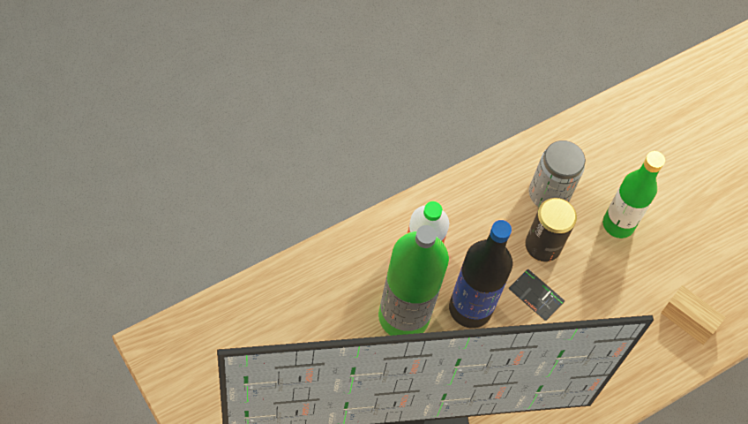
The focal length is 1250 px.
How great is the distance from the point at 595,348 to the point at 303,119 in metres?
1.632

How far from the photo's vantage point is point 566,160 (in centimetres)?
212.5

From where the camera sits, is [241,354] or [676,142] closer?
[241,354]

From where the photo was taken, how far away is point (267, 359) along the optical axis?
5.260 ft

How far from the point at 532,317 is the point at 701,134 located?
0.512m

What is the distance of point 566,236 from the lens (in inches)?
82.64

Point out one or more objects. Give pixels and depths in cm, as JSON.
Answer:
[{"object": "card", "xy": [536, 294], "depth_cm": 214.9}, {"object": "block", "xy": [692, 314], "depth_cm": 210.2}]

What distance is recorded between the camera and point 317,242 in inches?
85.06

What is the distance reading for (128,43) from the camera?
3.273m

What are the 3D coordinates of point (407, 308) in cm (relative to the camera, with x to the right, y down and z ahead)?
(5.2, 15.3, 197.6)

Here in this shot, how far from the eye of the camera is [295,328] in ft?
6.839

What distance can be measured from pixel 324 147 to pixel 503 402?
141.0cm

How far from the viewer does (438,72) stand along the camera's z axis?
10.869 feet

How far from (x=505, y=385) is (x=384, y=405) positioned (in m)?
0.180

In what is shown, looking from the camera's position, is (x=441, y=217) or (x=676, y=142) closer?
(x=441, y=217)

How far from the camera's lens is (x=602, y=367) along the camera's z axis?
5.876ft

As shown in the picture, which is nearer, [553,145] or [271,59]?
[553,145]

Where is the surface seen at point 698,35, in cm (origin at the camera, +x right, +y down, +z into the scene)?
(89.4, -48.6, 344.2)
